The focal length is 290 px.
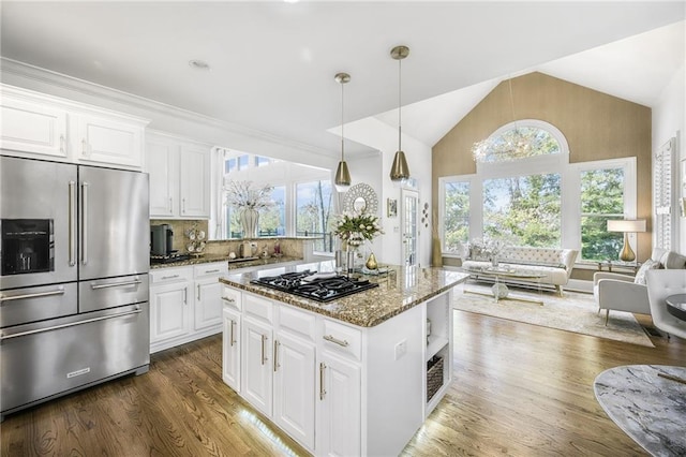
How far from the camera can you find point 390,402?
64.6 inches

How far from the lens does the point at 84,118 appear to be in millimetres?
2365

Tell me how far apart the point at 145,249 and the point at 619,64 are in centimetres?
680

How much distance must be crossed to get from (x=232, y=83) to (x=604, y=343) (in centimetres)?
483

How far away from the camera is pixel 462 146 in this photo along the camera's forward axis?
23.9 feet

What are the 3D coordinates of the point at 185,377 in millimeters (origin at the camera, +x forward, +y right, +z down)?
(2637, -1410, 1333)

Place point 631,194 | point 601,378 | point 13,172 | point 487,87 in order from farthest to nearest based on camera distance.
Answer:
1. point 487,87
2. point 631,194
3. point 601,378
4. point 13,172

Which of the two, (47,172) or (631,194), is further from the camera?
(631,194)

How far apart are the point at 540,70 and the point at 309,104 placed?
5.59 m

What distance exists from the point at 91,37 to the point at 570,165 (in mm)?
7576

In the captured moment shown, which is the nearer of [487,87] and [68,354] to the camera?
[68,354]

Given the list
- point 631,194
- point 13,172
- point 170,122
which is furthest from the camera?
point 631,194

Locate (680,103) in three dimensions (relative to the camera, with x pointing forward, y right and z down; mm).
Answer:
(3828, 4394, -1628)

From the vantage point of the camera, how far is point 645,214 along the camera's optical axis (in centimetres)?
526

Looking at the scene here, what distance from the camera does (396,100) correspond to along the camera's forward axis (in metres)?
3.26

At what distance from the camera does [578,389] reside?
242 centimetres

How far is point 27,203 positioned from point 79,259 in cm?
50

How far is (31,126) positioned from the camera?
2.13 m

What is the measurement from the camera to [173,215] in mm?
3518

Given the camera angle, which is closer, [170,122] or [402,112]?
[170,122]

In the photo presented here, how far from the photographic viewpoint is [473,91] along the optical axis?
21.2ft

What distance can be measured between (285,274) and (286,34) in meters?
1.83

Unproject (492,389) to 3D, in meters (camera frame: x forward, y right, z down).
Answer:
(2.45, 1.25, 1.34)
